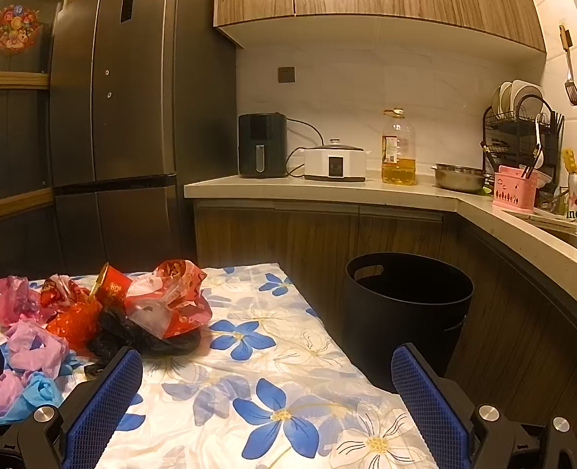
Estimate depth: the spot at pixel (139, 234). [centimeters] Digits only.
106.5
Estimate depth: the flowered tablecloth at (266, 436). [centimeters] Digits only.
25.3
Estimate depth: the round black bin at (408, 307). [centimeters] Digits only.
37.7
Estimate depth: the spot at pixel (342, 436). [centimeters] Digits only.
25.4
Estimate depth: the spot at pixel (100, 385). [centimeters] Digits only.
7.4
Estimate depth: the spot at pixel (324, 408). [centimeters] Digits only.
28.9
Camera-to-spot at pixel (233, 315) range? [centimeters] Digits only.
48.4
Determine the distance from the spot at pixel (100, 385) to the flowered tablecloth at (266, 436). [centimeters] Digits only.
23.9
